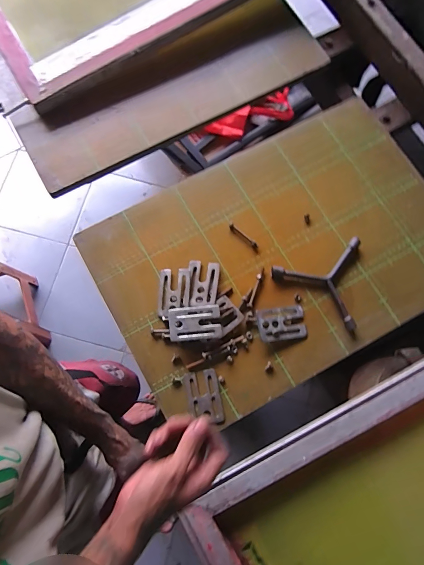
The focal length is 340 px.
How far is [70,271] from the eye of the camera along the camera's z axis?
4.865 ft

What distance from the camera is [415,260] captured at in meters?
0.606

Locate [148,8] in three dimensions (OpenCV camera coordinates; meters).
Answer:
(-0.119, -0.493, 0.686)

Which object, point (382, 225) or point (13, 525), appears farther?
point (382, 225)

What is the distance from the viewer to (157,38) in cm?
66.4

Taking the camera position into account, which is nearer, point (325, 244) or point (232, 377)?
point (232, 377)

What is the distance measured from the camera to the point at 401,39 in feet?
2.288

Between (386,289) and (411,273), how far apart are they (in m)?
0.052

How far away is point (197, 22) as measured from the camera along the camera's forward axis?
0.682 metres

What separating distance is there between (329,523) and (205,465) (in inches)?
10.89

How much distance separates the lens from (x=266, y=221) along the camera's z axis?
0.607 metres

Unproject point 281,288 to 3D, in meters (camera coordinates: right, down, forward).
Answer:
(0.114, 0.018, 0.575)

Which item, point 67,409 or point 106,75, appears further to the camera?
point 106,75

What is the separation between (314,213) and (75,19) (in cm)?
55.6

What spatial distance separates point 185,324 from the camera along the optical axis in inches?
20.89

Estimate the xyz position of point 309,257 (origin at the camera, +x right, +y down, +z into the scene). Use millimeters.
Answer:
(162, -33, 590)

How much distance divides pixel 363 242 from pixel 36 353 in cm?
52.9

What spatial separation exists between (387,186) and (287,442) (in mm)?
467

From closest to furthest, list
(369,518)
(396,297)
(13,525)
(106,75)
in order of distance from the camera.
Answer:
(13,525) → (369,518) → (396,297) → (106,75)

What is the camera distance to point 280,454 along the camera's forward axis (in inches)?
18.50

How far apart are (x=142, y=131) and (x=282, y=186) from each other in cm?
26.9

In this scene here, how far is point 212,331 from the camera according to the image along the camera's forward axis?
0.528 meters

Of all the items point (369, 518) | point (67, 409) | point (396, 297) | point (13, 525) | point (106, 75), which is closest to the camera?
point (13, 525)
